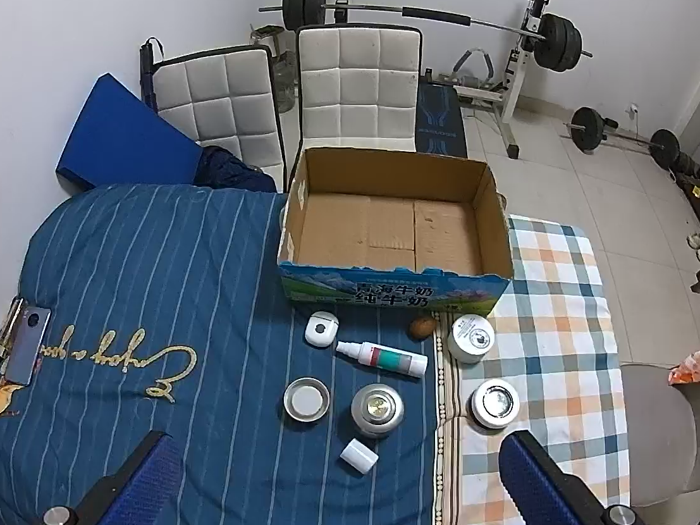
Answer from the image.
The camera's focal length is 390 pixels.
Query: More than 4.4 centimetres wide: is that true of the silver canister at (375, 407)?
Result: yes
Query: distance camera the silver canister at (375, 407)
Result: The silver canister at (375, 407) sits about 0.481 metres away.
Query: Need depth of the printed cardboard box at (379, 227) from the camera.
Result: Roughly 0.668 metres.
